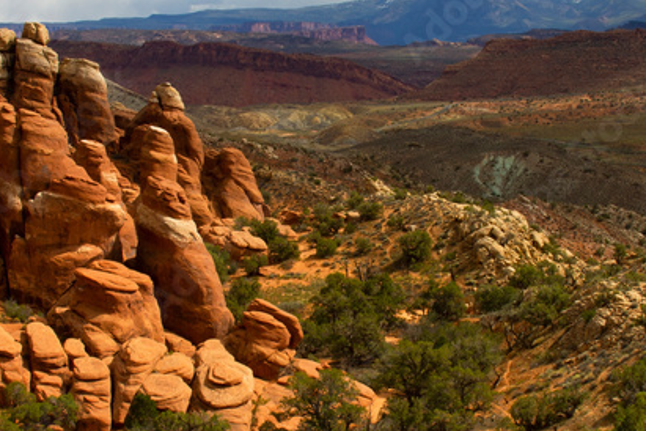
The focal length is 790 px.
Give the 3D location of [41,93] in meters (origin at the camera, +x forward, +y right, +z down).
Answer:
(32.75, -11.12, -4.84)

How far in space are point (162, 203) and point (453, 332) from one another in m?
11.6

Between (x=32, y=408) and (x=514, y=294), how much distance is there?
18811mm

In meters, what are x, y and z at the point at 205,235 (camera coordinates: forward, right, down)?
(36.11, -5.17, 0.91)

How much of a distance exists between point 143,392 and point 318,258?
17.4 metres

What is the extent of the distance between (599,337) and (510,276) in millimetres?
7965

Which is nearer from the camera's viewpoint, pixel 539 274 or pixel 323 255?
pixel 539 274

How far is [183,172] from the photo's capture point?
37172 mm

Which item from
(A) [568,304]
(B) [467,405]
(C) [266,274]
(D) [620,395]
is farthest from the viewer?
(C) [266,274]

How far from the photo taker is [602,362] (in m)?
24.4

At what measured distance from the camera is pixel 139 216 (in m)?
27.4

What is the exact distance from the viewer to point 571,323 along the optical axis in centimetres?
2815

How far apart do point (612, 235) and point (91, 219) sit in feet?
110

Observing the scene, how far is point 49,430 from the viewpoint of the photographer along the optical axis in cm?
2116

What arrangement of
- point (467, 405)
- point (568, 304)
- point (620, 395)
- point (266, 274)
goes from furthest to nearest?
point (266, 274) > point (568, 304) > point (467, 405) > point (620, 395)

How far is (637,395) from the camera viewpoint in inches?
690

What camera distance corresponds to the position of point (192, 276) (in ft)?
85.4

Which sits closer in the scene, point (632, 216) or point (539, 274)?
point (539, 274)

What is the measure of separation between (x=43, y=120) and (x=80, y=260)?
8019mm

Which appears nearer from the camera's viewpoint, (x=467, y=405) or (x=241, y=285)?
(x=467, y=405)

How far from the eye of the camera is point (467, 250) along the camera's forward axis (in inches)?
1457

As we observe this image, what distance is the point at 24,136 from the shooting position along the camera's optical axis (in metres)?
30.5

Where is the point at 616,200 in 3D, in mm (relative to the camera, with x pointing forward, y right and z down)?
(63591, 24347, -1192)
